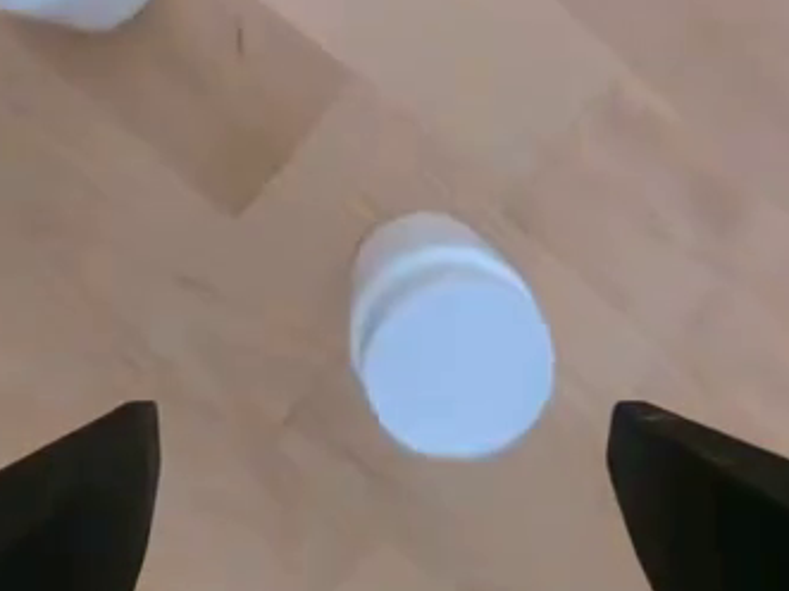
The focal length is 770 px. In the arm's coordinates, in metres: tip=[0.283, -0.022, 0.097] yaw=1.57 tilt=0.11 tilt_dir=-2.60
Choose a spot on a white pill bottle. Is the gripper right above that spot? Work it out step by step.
White pill bottle: pixel (446, 356)
Spot straight below the gripper: (373, 353)
Gap right in the picture: about 0.013 m
Gap up in the picture: about 0.000 m
Picture right, in the arm's axes = (cos(yaw), sin(yaw)) = (cos(1.57), sin(1.57)) = (0.001, 1.000)
Picture up, in the arm's axes = (-sin(yaw), cos(yaw)) = (-1.000, 0.001)
Move = gap right * picture right + gap up * picture up = 0.013 * (0.001, 1.000) + 0.000 * (-1.000, 0.001) = (0.000, 0.013) m
Goal = tip + move = (0.283, -0.022) + (0.000, 0.013) = (0.283, -0.009) m
Distance to move = sqrt(0.000^2 + 0.013^2) = 0.013 m
Lined up (within 0.02 m)? 0.013 < 0.02, so yes
